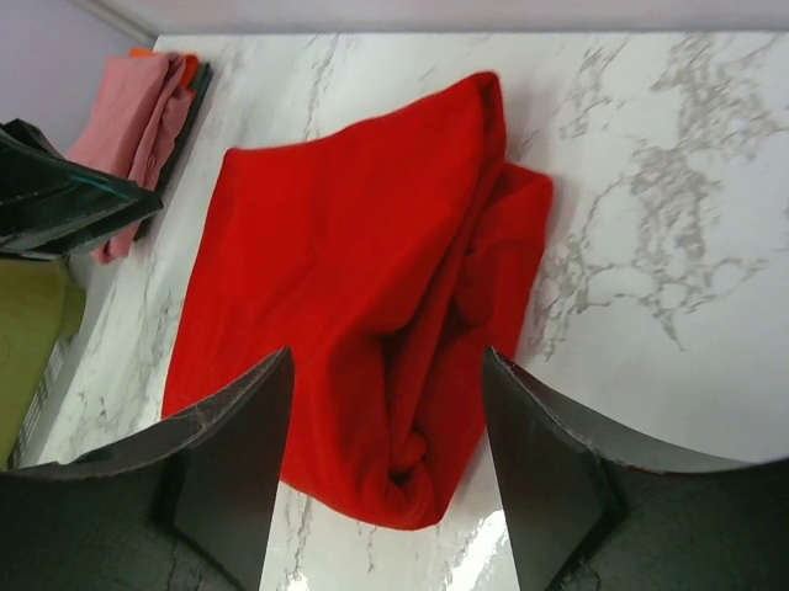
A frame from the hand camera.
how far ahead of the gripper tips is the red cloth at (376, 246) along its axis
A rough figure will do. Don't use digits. eight centimetres
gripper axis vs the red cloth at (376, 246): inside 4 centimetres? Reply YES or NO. YES
